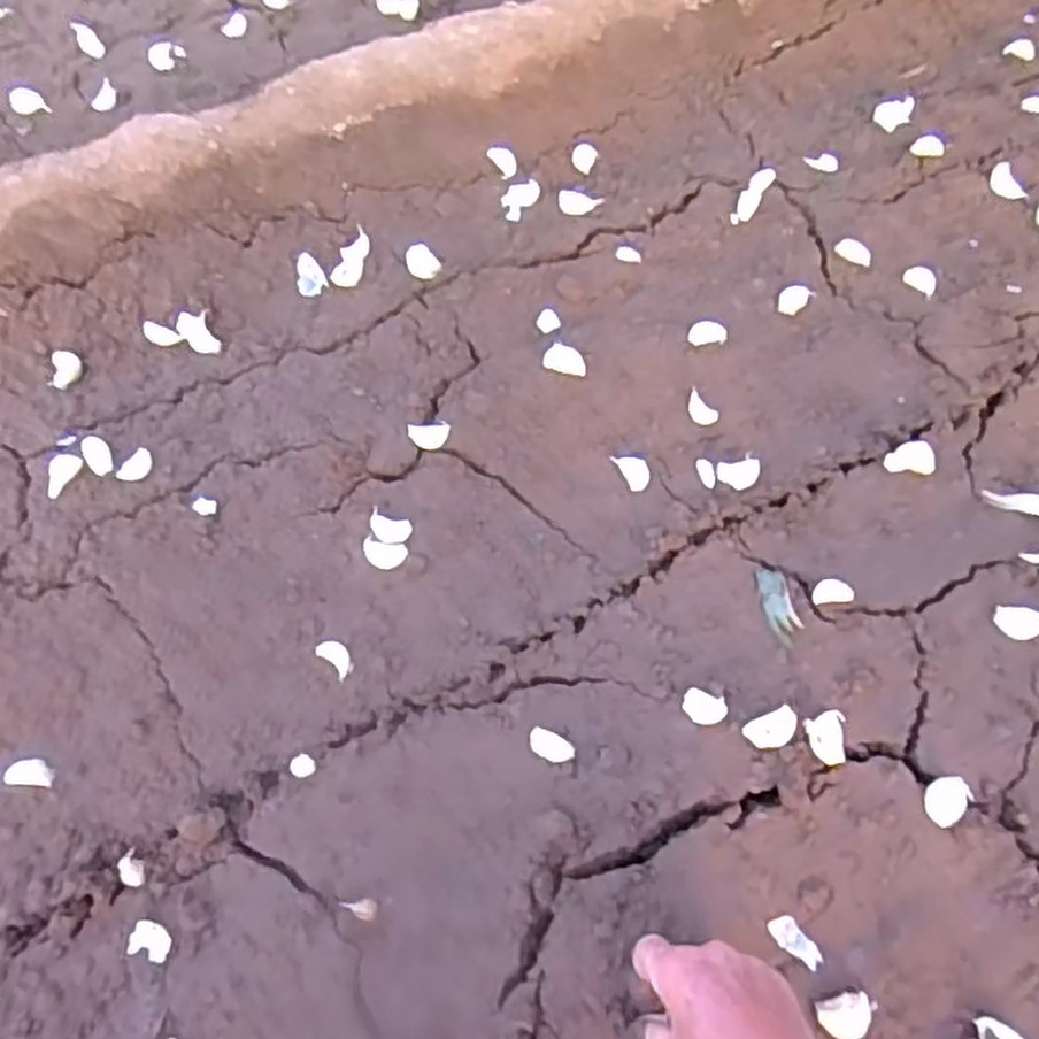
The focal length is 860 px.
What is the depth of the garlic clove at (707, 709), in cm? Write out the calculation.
Edges: (681, 707), (727, 707)
Real size ≈ 3.3 cm
Size in pixels = 727 - 681 = 46 px
Distance = focal length * real size / size in pixels = 860 * 3.3 / 46 = 61.7 cm
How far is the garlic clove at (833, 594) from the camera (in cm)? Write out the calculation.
Edges: (811, 594), (854, 590)
Real size ≈ 3.3 cm
Size in pixels = sqrt((854 - 811)^2 + (594 - 590)^2) = 43 px
Distance = focal length * real size / size in pixels = 860 * 3.3 / 43 = 66.0 cm
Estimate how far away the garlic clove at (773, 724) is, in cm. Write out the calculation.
Edges: (747, 740), (797, 716)
Real size ≈ 3.8 cm
Size in pixels = sqrt((797 - 747)^2 + (740 - 716)^2) = 55 px
Distance = focal length * real size / size in pixels = 860 * 3.8 / 55 = 59.4 cm
